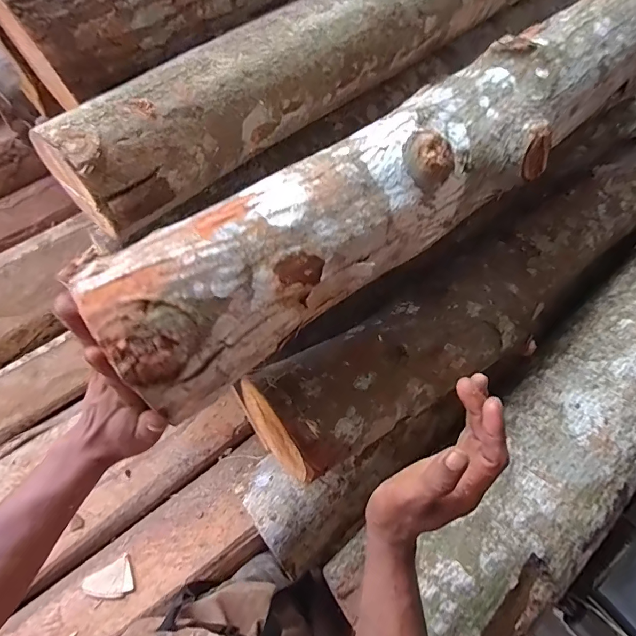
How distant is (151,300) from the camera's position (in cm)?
30.6

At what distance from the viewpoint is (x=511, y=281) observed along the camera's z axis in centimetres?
64.5

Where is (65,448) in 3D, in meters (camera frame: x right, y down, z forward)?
(-0.227, 0.117, 0.381)

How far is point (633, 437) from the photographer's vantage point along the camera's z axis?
1.901ft

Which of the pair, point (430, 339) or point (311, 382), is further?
point (430, 339)

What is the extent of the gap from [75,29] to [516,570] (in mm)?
735

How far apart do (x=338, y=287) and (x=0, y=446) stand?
73.0cm

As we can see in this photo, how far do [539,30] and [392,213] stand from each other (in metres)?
0.38

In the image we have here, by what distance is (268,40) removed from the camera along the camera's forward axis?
444 millimetres

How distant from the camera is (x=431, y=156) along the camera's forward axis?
405 millimetres

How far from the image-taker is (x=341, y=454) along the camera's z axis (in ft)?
1.62

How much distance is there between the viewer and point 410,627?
0.34m

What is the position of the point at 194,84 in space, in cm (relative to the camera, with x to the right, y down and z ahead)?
(-12.1, -22.8, 41.5)

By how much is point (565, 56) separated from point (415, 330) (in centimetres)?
38.2

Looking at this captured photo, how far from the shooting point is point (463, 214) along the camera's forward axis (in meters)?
0.49

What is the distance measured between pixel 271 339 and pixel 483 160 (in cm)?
30.0

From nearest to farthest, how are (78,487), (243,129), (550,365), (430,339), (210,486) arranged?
(78,487), (243,129), (430,339), (550,365), (210,486)

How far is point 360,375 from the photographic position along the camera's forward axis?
51.1 centimetres

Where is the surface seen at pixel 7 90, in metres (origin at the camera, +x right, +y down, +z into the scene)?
(-0.550, -0.402, 0.751)

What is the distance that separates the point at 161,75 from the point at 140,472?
0.64m

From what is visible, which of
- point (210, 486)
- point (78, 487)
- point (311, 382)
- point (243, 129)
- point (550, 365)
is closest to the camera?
point (78, 487)

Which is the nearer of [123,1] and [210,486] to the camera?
[123,1]
